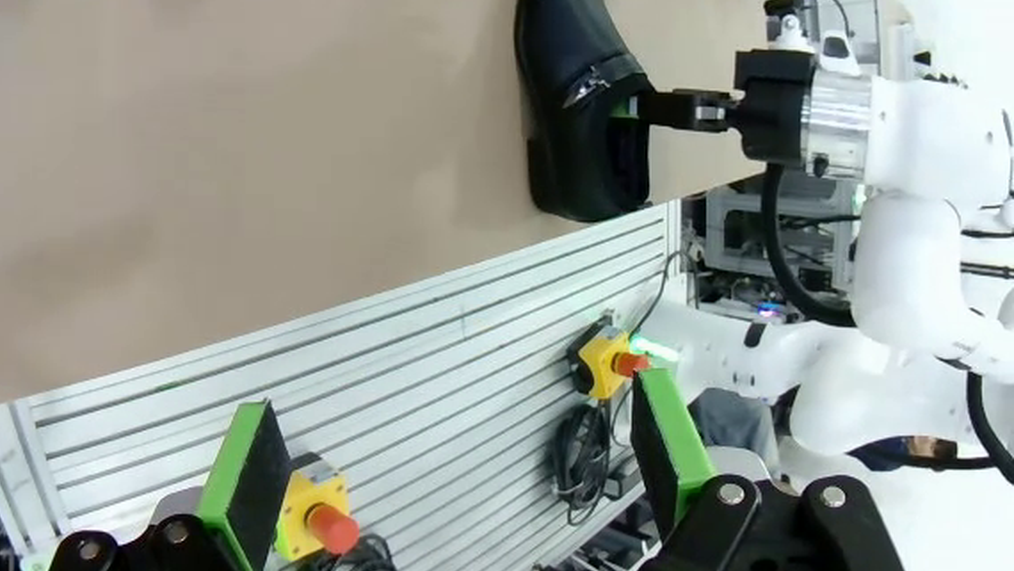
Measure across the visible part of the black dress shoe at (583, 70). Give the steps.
Actual span ≈ 9.8 cm
Endpoints: (524, 77), (637, 65)
Apparent span = sqrt((637 - 524)^2 + (77 - 65)^2) = 114 px
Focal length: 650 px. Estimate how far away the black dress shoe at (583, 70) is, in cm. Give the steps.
Depth = focal length * actual span / apparent span = 650 * 9.8 / 114 = 55.9 cm
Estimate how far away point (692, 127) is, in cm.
49.7
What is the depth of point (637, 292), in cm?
100.1
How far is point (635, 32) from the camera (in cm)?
67.8
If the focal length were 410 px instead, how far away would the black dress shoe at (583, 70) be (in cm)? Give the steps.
Depth = focal length * actual span / apparent span = 410 * 9.8 / 114 = 35.2 cm
